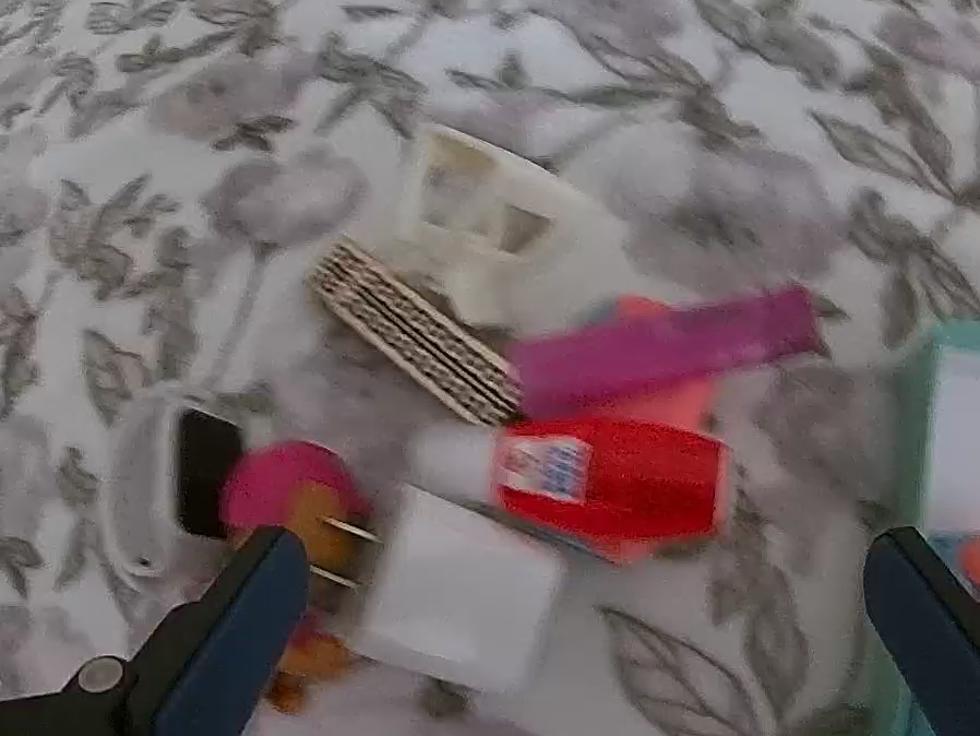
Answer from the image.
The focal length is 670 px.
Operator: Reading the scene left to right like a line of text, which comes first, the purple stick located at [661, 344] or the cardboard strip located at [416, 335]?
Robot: The cardboard strip
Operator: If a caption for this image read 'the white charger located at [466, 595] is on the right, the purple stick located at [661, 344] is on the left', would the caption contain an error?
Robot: Yes
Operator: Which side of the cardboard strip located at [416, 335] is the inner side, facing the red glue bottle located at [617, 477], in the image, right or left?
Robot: Right
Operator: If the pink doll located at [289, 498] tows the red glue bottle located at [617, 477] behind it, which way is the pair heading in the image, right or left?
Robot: Left
